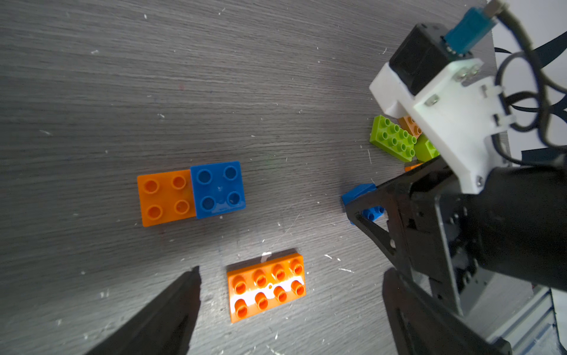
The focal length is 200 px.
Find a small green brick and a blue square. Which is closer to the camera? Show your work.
Small green brick: at (390, 138), depth ≈ 23.0 cm
Blue square: at (215, 179), depth ≈ 12.9 cm
Depths: 12.9 < 23.0
Closer to the camera: blue square
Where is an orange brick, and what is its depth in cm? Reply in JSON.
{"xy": [164, 189], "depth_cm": 13.4}
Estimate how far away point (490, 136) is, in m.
0.107
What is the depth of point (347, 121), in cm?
22.2
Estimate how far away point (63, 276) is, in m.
0.118
